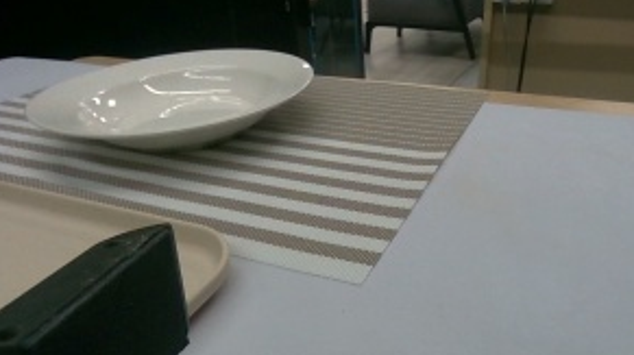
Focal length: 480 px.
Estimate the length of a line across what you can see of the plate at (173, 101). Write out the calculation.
Real size ≈ 19.1 cm
Opposite edges: (27, 116), (304, 89)
Size in pixels = √((304 − 27)² + (116 − 89)²) = 278 px
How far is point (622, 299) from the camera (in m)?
0.206
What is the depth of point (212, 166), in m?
0.333
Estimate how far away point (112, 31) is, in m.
1.040
